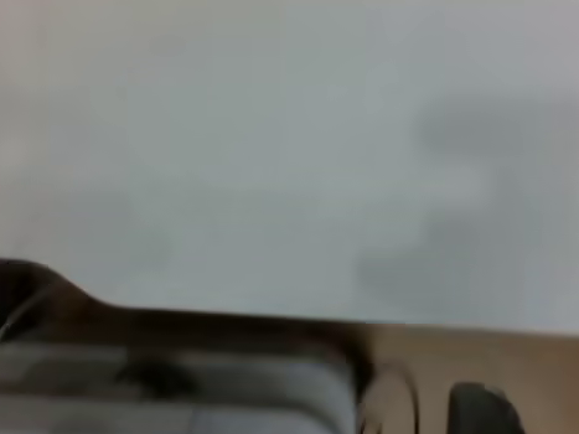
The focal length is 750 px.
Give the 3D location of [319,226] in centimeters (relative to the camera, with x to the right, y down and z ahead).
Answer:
(1.7, 0.5, 42.7)

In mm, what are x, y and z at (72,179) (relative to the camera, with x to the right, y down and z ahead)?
(-125, -22, 434)

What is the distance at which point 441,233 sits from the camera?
1.384ft

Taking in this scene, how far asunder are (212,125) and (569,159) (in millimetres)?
194

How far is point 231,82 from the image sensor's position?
0.416 meters

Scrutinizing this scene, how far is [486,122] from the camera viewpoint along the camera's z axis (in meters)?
0.408

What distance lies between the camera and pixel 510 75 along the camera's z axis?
40.2 centimetres

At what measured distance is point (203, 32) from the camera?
411 mm

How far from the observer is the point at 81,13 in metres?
0.414

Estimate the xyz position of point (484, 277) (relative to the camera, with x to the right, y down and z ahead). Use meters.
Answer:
(0.109, 0.034, 0.424)

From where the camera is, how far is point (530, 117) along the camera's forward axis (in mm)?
406

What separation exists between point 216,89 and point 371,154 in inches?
3.64

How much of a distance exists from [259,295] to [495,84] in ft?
0.572

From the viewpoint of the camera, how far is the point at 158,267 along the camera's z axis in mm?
439

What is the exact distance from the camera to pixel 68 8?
414 millimetres

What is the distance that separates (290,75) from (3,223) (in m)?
0.189

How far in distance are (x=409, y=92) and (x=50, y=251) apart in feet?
0.740

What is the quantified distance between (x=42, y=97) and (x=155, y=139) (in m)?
0.067
